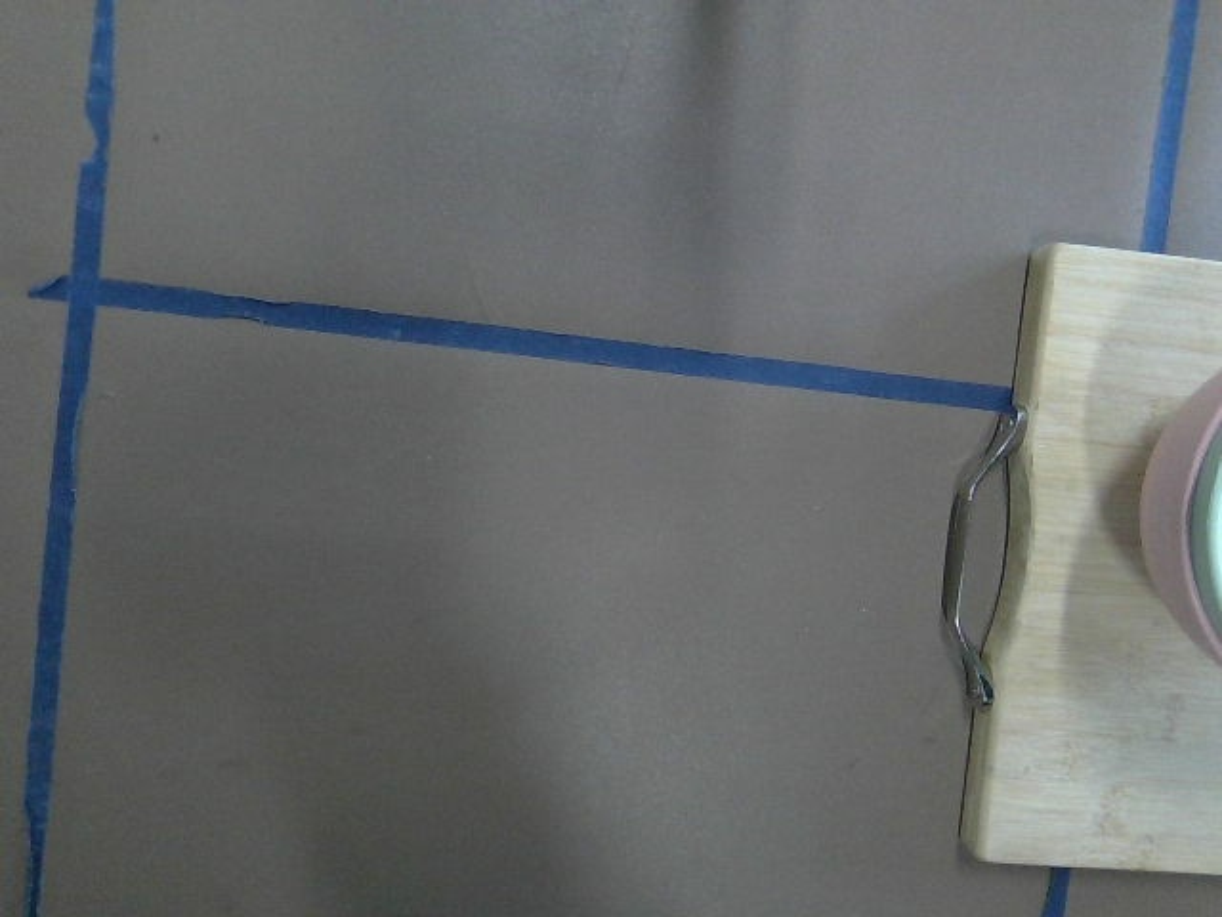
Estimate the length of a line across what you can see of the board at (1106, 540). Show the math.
Physical span: about 23.8 cm
Edges: (1090, 867), (1122, 252)
Span in pixels = sqrt((1122 - 1090)^2 + (867 - 252)^2) = 616 px
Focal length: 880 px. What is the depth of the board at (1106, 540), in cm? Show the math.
Depth = focal length * physical span / span in pixels = 880 * 23.8 / 616 = 34.0 cm
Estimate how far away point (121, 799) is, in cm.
33.2
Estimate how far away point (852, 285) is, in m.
0.34
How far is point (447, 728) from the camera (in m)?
0.34
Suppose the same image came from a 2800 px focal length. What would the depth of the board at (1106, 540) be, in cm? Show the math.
Depth = focal length * physical span / span in pixels = 2800 * 23.8 / 616 = 108.2 cm
